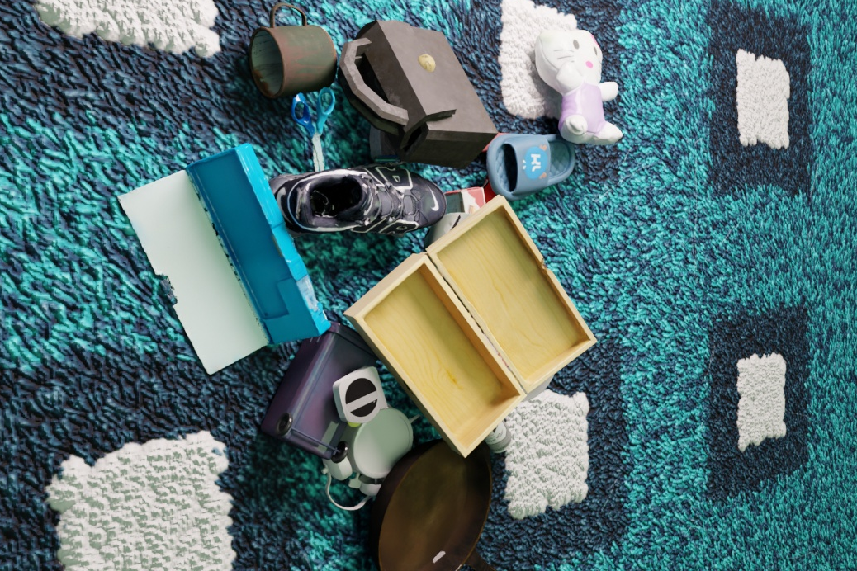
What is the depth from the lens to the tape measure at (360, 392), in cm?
94.4
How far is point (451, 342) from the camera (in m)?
0.958
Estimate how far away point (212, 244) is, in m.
0.882
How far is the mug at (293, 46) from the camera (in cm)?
94.1
